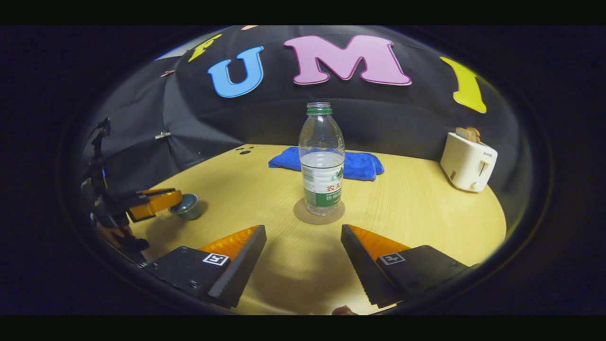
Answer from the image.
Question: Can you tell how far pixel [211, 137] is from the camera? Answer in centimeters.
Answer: 78.7

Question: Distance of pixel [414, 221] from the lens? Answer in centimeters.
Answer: 21.9

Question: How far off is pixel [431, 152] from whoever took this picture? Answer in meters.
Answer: 0.459

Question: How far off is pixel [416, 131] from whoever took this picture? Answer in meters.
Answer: 0.442

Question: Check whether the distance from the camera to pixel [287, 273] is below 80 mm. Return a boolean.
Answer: false

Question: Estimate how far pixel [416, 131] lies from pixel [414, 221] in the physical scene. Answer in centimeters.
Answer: 45.4

